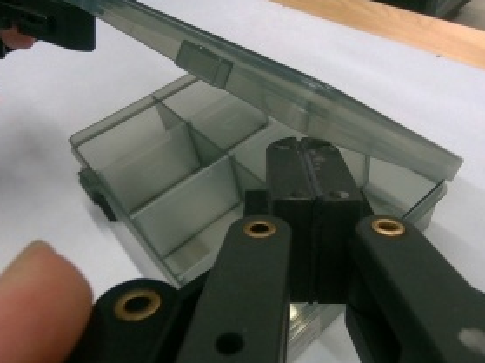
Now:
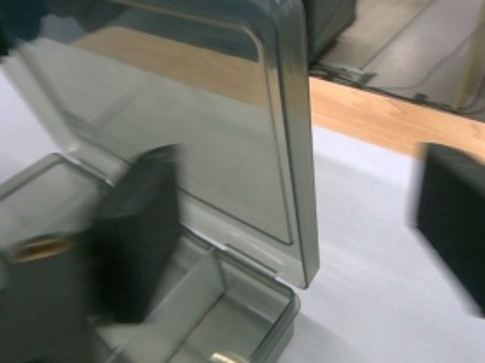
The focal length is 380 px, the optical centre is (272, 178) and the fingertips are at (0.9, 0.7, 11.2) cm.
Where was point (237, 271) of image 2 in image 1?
[384, 164]
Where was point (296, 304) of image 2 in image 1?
[443, 188]
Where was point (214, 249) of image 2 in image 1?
[368, 146]
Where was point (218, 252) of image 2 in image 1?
[371, 149]
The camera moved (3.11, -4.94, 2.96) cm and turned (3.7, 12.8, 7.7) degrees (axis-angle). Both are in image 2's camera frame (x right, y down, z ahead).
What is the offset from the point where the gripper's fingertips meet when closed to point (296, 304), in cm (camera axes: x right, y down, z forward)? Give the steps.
Match in image 1: (443, 188)
Lens distortion: small
With the camera's turn undone = (443, 188) rotated by (-3.7, -12.8, -7.7) degrees = (351, 195)
Shift in y = 195 − 304 = -109 px
Pixels from centre = 195 − 178 = 17 px
Depth = (focal length × move down − pixels from centre × move ahead) / shift = (380 × (-4.94) − 17 × 2.96) / (-109) = (-1877.2 − 50.32) / (-109) = -1927.52 / (-109) = 17.7 cm
Right of the camera = (x − centre x) × depth / focal length = (296 − 272) × 17.7 / 380 = 1.1 cm
Down from the camera = (y − centre y) × depth / focal length = (304 − 178) × 17.7 / 380 = 5.9 cm
From the fingertips = (right, down, depth) − fingertips = (1.1, 5.9, 17.7) − (0.9, 0.7, 11.2) = (0.2, 5.2, 6.5) cm
Between the fingers? no
